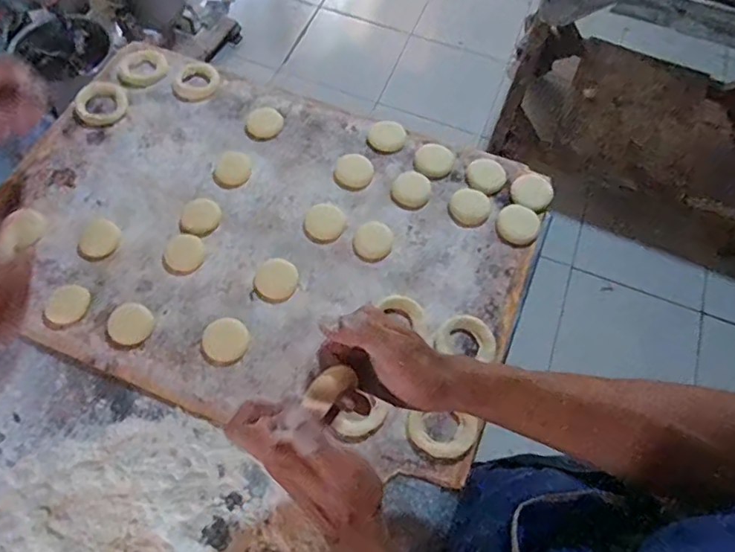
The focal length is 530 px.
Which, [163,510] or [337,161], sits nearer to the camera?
[163,510]

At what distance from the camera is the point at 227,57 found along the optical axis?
2011 mm

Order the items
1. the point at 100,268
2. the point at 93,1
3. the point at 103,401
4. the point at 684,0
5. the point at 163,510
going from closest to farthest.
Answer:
the point at 163,510 → the point at 103,401 → the point at 100,268 → the point at 684,0 → the point at 93,1

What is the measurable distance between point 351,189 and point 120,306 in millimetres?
295

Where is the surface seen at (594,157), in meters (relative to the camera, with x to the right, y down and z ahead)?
(0.744, -0.390, 1.783)

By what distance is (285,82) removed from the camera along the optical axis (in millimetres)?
2127

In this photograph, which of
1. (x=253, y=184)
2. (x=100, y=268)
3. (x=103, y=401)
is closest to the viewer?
(x=103, y=401)

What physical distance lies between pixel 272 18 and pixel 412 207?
1776 mm

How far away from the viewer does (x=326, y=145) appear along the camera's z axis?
674 mm

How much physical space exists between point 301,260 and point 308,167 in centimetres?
12.9

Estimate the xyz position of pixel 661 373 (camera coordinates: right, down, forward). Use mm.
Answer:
(874, 292, 1634)

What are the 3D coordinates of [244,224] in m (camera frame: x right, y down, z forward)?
(-0.144, -0.061, 0.612)

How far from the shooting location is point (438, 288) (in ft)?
1.941

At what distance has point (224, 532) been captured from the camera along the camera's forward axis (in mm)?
478

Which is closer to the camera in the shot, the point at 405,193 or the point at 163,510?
the point at 163,510

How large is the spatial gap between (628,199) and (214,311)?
5.327 feet

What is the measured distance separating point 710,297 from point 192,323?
158.5cm

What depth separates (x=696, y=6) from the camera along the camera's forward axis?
117.4cm

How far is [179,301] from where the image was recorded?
0.565 metres

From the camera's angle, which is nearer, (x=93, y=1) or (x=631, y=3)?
(x=631, y=3)

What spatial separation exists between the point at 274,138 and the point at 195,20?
1590mm

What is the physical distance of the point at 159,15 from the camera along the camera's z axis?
6.019 ft

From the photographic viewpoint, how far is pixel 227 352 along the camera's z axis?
54.2cm
